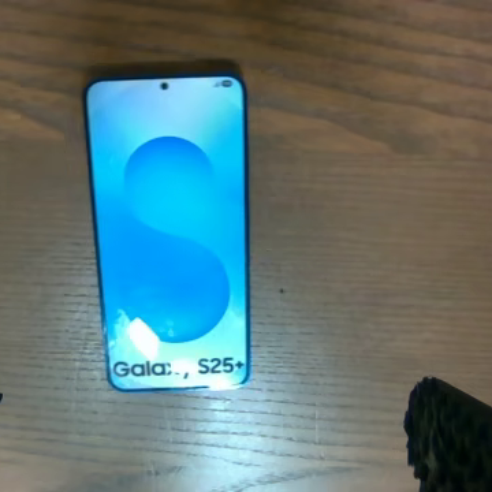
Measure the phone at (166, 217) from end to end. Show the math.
Real span ≈ 16.2 cm
Edges: (164, 66), (170, 388)
Span in the image = sqrt((170 - 164)^2 + (388 - 66)^2) = 322 px
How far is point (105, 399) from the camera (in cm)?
24.5
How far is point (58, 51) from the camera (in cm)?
20.6
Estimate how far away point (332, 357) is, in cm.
24.4
